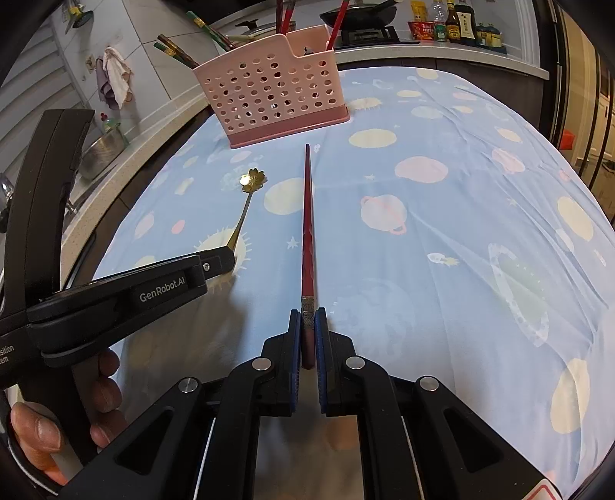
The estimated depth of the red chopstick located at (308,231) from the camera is 6.6 in.
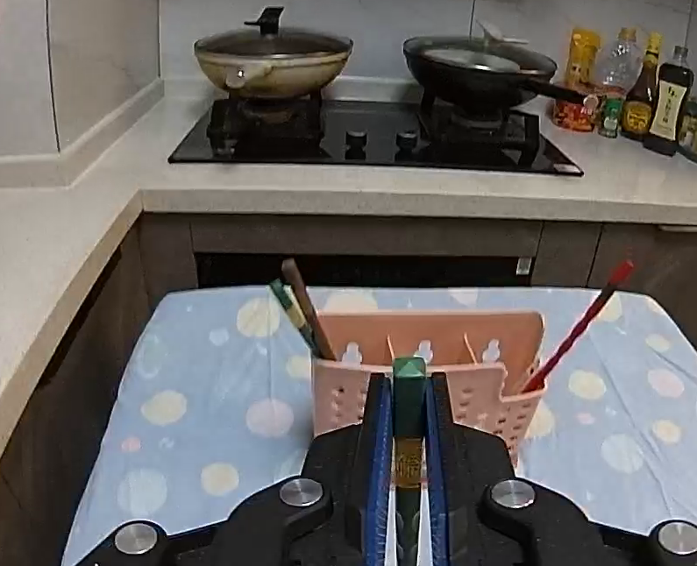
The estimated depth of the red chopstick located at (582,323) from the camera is 15.5 in.
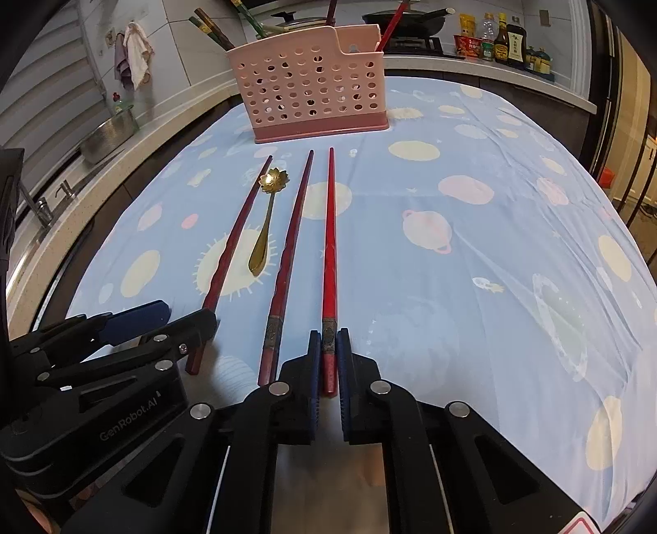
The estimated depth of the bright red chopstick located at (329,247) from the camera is 6.5 in.
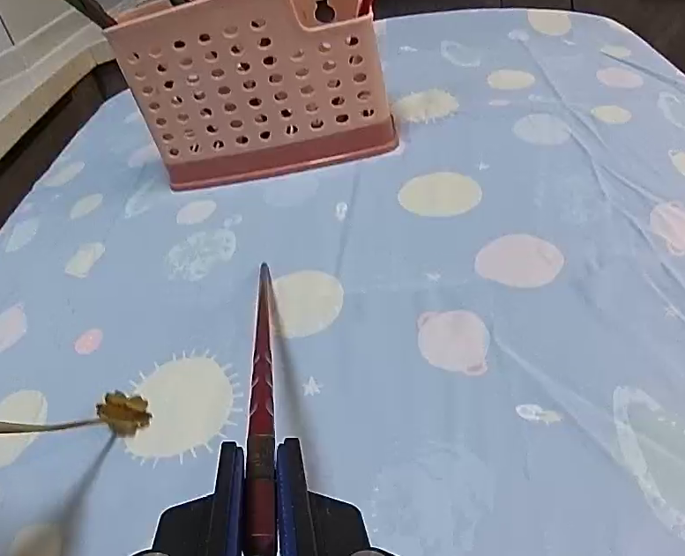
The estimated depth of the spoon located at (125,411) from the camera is 9.7 in.
